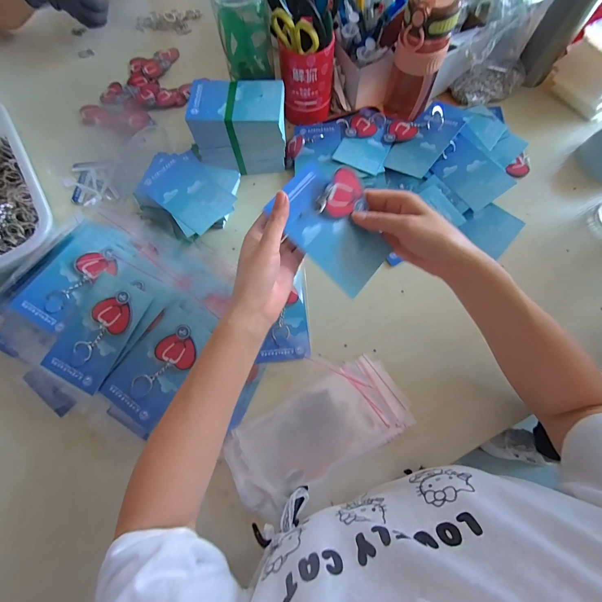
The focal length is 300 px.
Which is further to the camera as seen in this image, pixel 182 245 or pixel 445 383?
pixel 182 245

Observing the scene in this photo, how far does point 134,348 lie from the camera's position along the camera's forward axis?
0.37m

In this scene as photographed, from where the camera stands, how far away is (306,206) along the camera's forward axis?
1.035 ft

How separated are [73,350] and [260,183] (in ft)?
1.22

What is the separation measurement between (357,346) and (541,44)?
2.117 feet

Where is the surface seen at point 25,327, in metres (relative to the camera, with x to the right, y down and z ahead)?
(-0.354, 0.034, 0.383)

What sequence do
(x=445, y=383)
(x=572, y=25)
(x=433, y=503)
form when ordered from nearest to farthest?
1. (x=433, y=503)
2. (x=445, y=383)
3. (x=572, y=25)

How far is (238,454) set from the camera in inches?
14.50

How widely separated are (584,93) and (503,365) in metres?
0.55

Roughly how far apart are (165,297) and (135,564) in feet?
0.88

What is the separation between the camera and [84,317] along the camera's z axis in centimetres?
37.5

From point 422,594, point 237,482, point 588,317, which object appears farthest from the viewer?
point 588,317

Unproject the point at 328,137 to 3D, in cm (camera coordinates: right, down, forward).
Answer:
(4.8, -28.4, 51.7)

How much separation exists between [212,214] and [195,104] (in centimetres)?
16.4

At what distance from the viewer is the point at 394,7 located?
46.9 cm

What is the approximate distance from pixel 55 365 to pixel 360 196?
0.41m

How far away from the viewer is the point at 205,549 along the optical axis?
0.858 ft

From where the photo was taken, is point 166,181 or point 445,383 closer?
point 445,383

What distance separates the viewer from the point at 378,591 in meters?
0.20

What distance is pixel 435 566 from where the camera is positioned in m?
0.19

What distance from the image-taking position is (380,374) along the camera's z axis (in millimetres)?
404

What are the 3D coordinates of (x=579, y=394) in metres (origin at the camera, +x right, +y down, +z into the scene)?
(0.287, 0.096, 0.307)

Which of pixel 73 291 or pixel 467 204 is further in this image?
pixel 467 204
